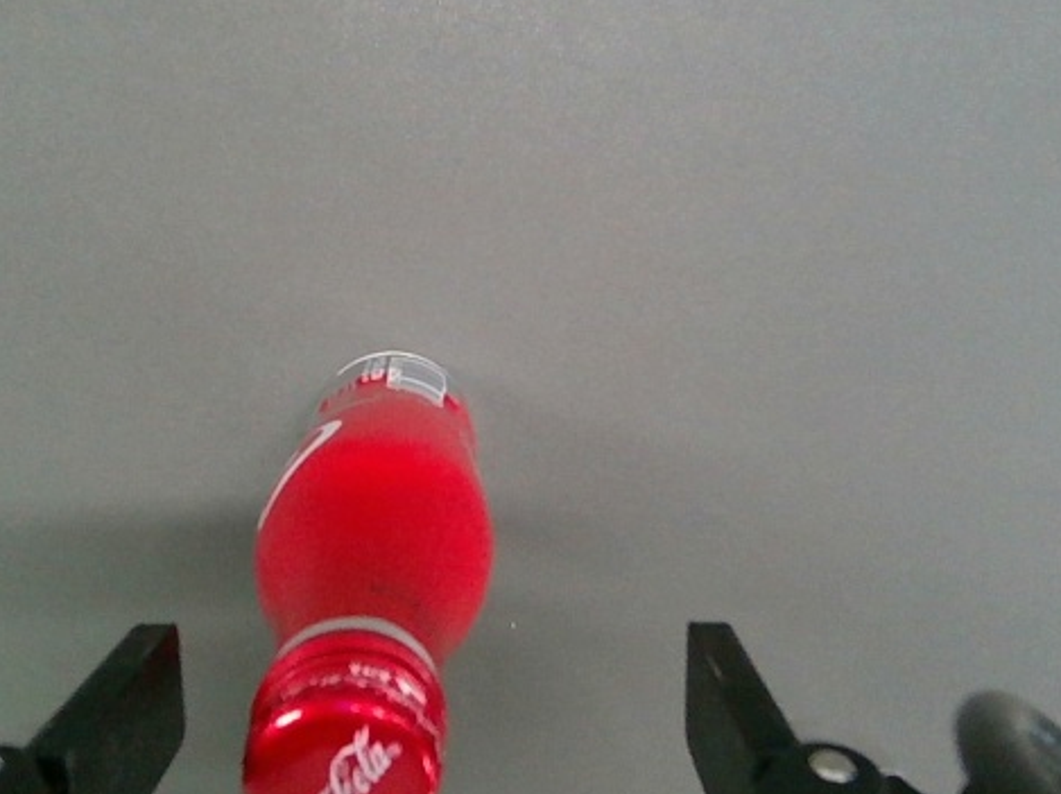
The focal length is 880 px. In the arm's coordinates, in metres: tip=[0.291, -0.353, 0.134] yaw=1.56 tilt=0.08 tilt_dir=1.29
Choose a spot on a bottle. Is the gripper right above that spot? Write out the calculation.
Bottle: pixel (376, 530)
Where the gripper would land: (423, 640)
Offset right in the picture ≈ -0.008 m
Offset up in the picture ≈ 0.022 m
Picture right, in the arm's axes = (cos(yaw), sin(yaw)) = (cos(1.56), sin(1.56)) = (0.011, 1.000)
Picture up, in the arm's axes = (-sin(yaw), cos(yaw)) = (-1.000, 0.011)
Move = offset right * picture right + offset up * picture up = -0.008 * (0.011, 1.000) + 0.022 * (-1.000, 0.011) = (-0.022, -0.008) m
New position = tip + move = (0.291, -0.353) + (-0.022, -0.008) = (0.269, -0.361) m
Length of the move = sqrt((-0.022)^2 + (-0.008)^2) = 0.023 m
Lined up (within 0.02 m)? 0.023 >= 0.02, so no
